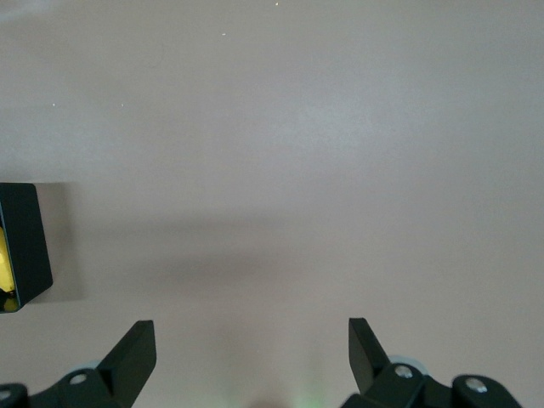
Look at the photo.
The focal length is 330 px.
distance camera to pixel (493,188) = 64.4 centimeters.
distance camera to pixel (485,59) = 61.3 centimeters.
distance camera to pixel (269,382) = 71.3 centimeters.
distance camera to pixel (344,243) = 66.8 centimeters.
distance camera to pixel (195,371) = 71.5 centimeters.
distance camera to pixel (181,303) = 69.6 centimeters.
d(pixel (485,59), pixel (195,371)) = 86.1 centimeters.
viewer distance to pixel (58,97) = 64.8 centimeters.
